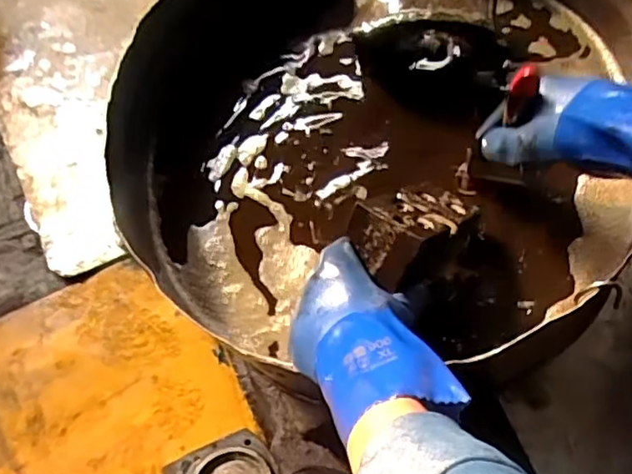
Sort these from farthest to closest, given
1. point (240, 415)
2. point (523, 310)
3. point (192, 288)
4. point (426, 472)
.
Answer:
point (240, 415) > point (192, 288) > point (523, 310) > point (426, 472)

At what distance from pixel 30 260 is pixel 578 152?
3.053 ft

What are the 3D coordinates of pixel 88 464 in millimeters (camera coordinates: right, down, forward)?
(-340, 351, 952)

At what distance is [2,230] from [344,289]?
0.859m

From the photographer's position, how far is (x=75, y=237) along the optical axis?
110.5 cm

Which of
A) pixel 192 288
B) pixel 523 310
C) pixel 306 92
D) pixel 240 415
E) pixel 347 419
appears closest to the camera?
pixel 347 419

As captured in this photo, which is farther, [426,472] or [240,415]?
[240,415]

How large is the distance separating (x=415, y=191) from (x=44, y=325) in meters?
0.716

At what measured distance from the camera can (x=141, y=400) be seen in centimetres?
96.7

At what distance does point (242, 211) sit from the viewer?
0.718m

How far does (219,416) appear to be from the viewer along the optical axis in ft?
3.074

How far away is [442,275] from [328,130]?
227mm

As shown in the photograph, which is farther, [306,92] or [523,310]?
[306,92]

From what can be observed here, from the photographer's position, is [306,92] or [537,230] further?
[306,92]

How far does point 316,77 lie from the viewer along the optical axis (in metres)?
0.747

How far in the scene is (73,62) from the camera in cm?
129.2

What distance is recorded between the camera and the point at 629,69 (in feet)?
2.426

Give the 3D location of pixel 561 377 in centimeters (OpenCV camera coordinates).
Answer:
(35.7, 20.3, 82.2)

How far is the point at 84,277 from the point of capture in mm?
1073

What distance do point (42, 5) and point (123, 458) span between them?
0.898 meters

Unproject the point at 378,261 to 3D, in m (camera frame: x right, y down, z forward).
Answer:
(0.060, 0.024, 0.550)

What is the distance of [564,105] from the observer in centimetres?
53.8

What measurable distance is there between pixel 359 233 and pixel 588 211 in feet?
0.921
